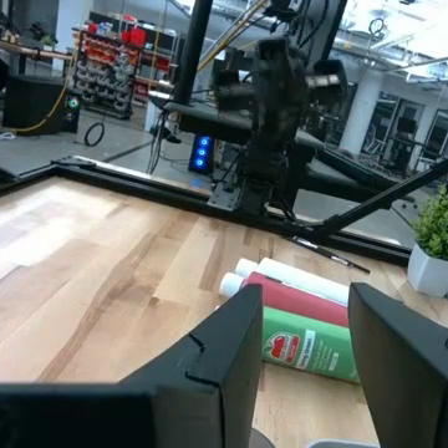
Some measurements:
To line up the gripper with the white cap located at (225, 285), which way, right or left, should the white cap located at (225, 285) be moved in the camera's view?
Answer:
right
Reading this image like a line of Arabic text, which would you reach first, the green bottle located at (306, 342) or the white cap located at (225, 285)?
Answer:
the green bottle
